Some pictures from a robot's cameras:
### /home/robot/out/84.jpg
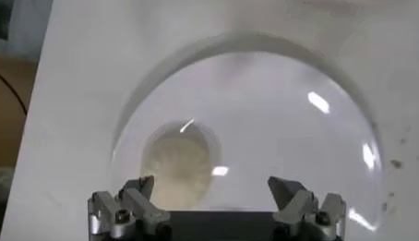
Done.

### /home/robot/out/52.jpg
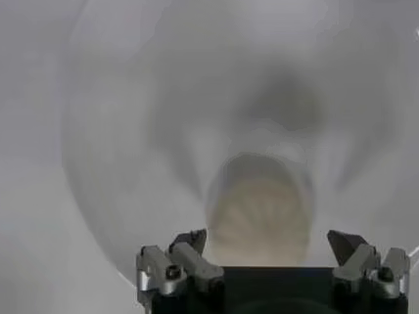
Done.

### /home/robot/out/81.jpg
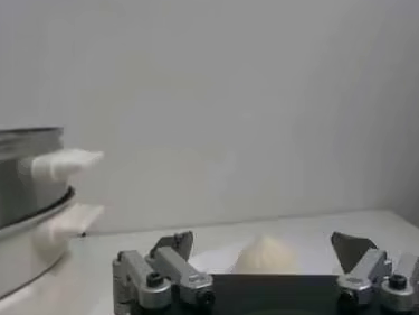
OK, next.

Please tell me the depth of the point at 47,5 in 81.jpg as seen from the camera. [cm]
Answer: I'd estimate 64.3 centimeters.
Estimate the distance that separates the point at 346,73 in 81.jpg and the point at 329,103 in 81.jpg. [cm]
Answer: 6.5 centimeters or so.
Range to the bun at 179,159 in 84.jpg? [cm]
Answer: I'd say 33.9 centimeters.
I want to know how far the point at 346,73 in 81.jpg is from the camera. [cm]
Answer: Roughly 65.7 centimeters from the viewpoint.
